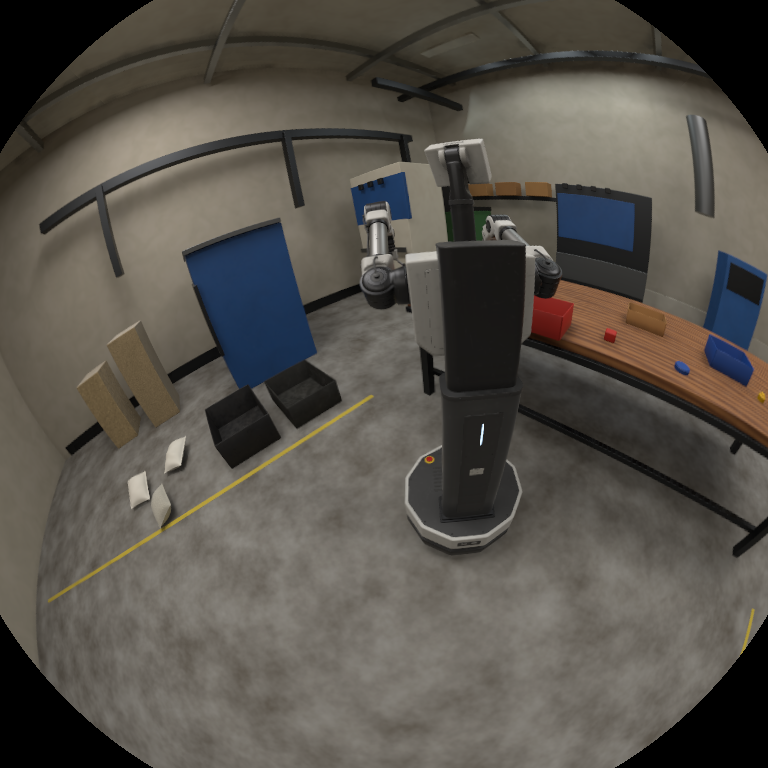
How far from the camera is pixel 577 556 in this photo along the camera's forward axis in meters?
0.900

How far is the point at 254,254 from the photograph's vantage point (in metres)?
2.191

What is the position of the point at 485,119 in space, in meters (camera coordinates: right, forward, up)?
(2.138, 3.435, 5.573)

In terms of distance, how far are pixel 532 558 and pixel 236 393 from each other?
98.93 inches

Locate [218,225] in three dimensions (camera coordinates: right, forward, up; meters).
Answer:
(-2.392, 2.920, 2.291)

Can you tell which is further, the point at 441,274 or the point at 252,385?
the point at 252,385

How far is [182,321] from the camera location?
10.195 ft

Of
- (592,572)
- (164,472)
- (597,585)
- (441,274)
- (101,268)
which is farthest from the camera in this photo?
(101,268)

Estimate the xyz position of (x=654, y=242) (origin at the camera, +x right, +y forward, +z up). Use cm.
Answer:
(470.3, 250.4, 246.0)

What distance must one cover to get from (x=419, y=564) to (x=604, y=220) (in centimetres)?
447.1

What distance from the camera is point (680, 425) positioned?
1.227 meters

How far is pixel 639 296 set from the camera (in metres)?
2.473

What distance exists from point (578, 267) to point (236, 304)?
4.547 metres

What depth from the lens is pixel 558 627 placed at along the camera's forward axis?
2.143 ft

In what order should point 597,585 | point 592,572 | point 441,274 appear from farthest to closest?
1. point 592,572
2. point 597,585
3. point 441,274

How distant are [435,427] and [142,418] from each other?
146.36 inches

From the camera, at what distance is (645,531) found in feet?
2.696

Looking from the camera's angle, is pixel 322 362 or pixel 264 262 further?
pixel 322 362

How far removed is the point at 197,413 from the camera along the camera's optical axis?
2.479 metres

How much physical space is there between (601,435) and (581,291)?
1052mm

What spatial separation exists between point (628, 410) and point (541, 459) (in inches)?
40.28

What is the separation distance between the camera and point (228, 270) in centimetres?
208.7

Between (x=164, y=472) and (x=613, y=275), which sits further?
(x=613, y=275)
